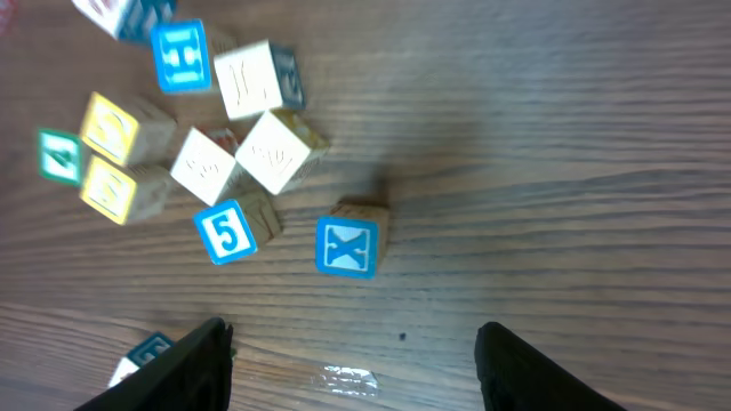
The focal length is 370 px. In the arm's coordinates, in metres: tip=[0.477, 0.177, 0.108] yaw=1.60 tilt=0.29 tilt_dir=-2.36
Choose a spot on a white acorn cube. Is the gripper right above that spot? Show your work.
White acorn cube: pixel (257, 72)
Going straight down, the gripper lands at: (405, 223)
Offset right in the image ≈ -0.069 m
Offset up in the image ≈ 0.077 m
Image right, in the arm's axes = (cos(yaw), sin(yaw)) = (cos(1.60), sin(1.60)) = (-0.029, 1.000)
Image up, in the arm's axes = (-sin(yaw), cos(yaw)) = (-1.000, -0.029)
Move = offset right × image right + offset up × image up = -0.069 × (-0.029, 1.000) + 0.077 × (-1.000, -0.029) = (-0.075, -0.071) m
Goal = tip + move = (0.477, 0.177) + (-0.075, -0.071) = (0.402, 0.106) m
Distance to move = √((-0.075)² + (-0.071)²) = 0.103 m
Lined up (within 0.02 m)? 0.103 ≥ 0.02, so no
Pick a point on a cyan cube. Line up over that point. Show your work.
Cyan cube: pixel (354, 228)
Going straight down, the gripper lands at: (405, 223)
Offset right in the image ≈ -0.021 m
Offset up in the image ≈ 0.005 m
Image right, in the arm's axes = (cos(yaw), sin(yaw)) = (cos(1.60), sin(1.60)) = (-0.029, 1.000)
Image up, in the arm's axes = (-sin(yaw), cos(yaw)) = (-1.000, -0.029)
Move = offset right × image right + offset up × image up = -0.021 × (-0.029, 1.000) + 0.005 × (-1.000, -0.029) = (-0.004, -0.021) m
Goal = tip + move = (0.477, 0.177) + (-0.004, -0.021) = (0.473, 0.156) m
Distance to move = √((-0.004)² + (-0.021)²) = 0.021 m
Lined up before the move (within 0.02 m)? 0.021 ≥ 0.02, so no
